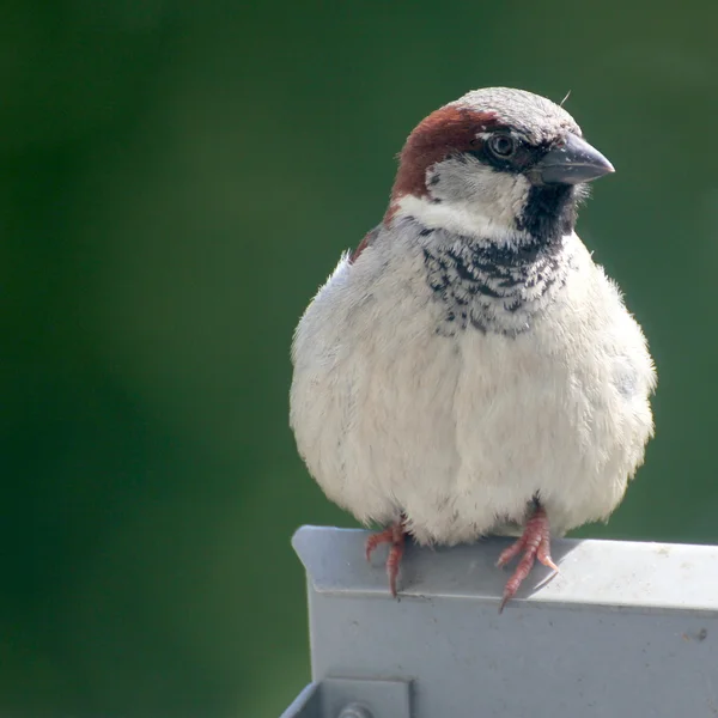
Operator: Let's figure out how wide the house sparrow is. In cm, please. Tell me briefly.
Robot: 6.8 cm, roughly.
